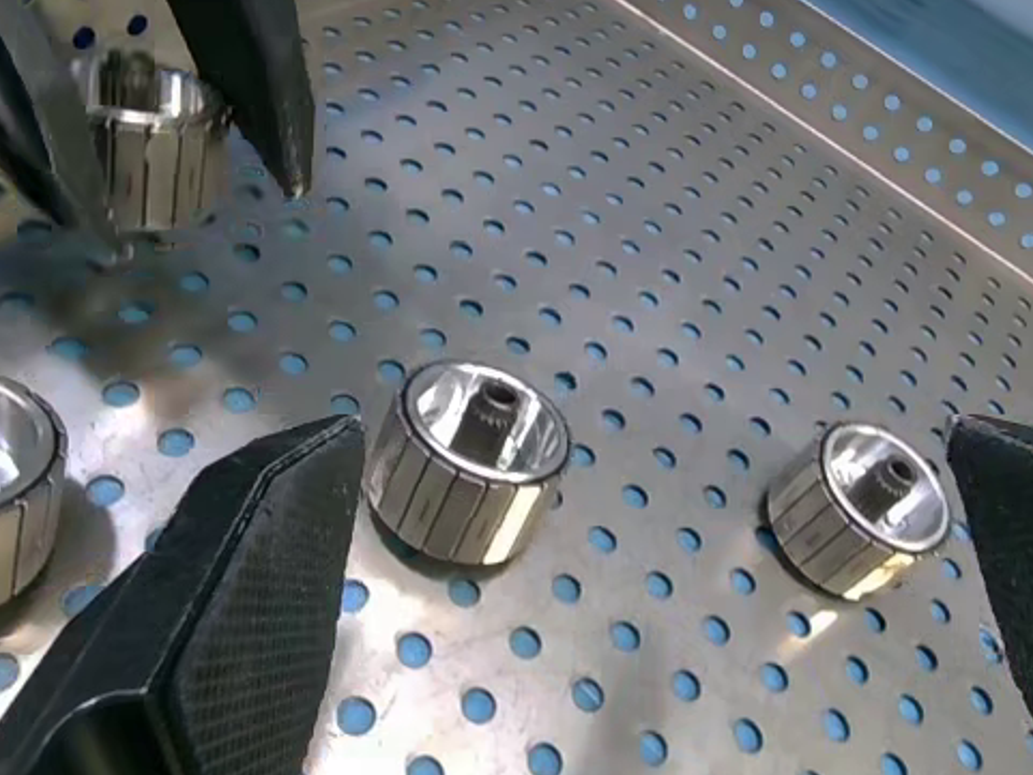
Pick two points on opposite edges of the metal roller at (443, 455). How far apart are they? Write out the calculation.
Actual size ≈ 3.4 cm
Opposite edges: (381, 430), (550, 498)
Size in the image = sqrt((550 - 381)^2 + (498 - 430)^2) = 182 px
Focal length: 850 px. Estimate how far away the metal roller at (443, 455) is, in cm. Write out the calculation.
Depth = focal length * actual size / size in the image = 850 * 3.4 / 182 = 15.9 cm
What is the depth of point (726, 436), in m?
0.22
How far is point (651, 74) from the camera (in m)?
0.34
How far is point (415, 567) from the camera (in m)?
0.16
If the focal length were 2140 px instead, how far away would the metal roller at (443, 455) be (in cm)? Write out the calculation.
Depth = focal length * actual size / size in the image = 2140 * 3.4 / 182 = 40.0 cm
